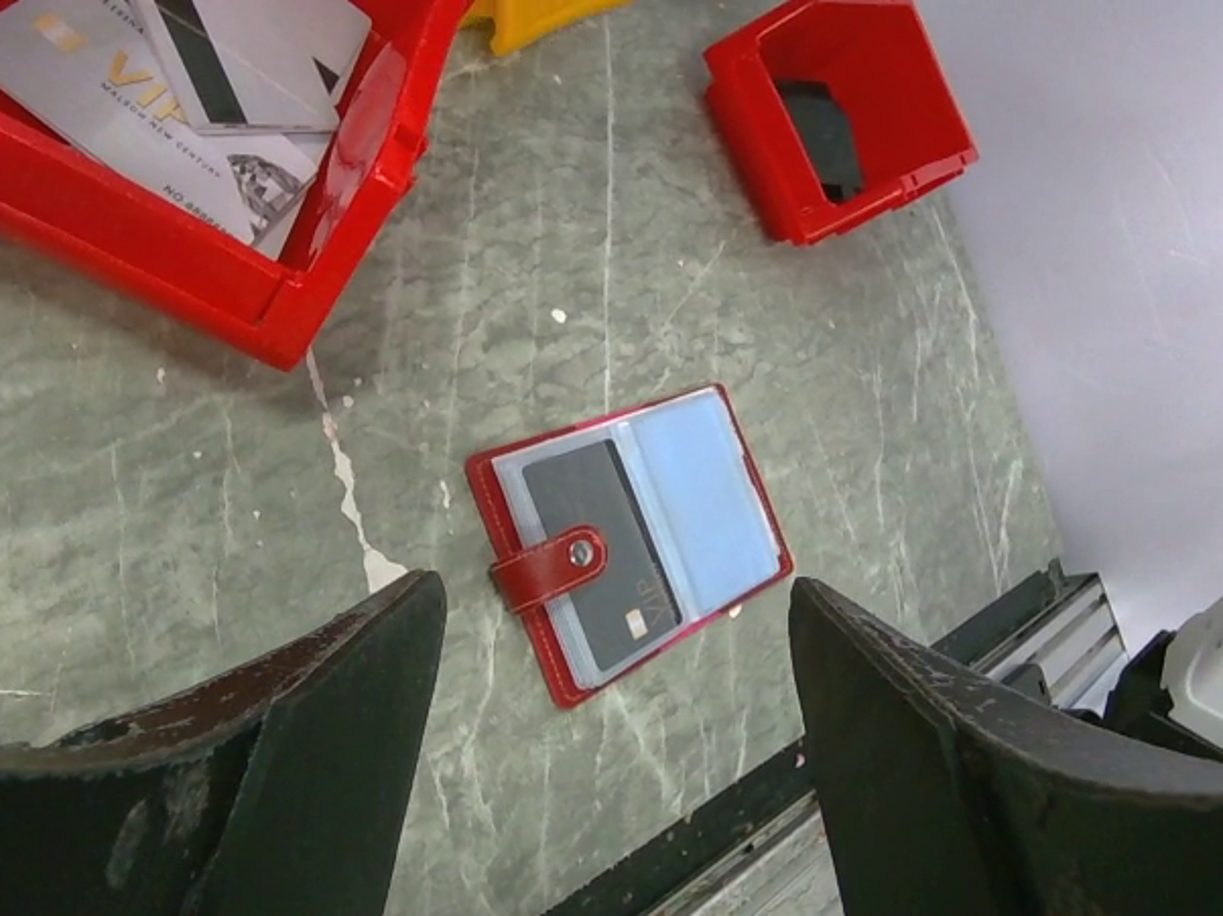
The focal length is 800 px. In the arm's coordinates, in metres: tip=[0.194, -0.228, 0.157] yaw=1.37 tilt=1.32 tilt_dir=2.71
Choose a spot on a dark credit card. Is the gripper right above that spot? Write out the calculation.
Dark credit card: pixel (626, 608)
Where the gripper would land: (327, 672)
Error right in the image ≈ 0.113 m
Error up in the image ≈ 0.035 m
Image right, in the arm's axes = (cos(yaw), sin(yaw)) = (cos(1.37), sin(1.37)) = (0.199, 0.980)
Image up, in the arm's axes = (-sin(yaw), cos(yaw)) = (-0.980, 0.199)
Move = error right · image right + error up · image up = 0.113 · (0.199, 0.980) + 0.035 · (-0.980, 0.199) = (-0.012, 0.118) m
New position = tip + move = (0.194, -0.228) + (-0.012, 0.118) = (0.182, -0.110) m
Length of the move = √((-0.012)² + 0.118²) = 0.119 m
Lined up (within 0.02 m)? 0.119 ≥ 0.02, so no
